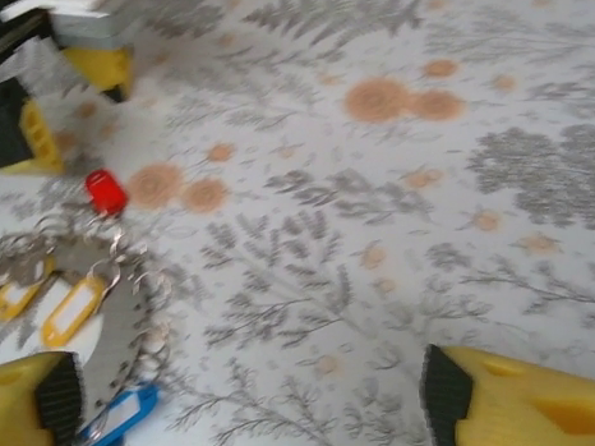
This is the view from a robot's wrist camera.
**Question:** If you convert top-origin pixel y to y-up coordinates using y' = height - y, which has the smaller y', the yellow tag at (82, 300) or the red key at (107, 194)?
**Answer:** the yellow tag

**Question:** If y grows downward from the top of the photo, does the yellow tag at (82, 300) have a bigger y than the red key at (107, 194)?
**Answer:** yes

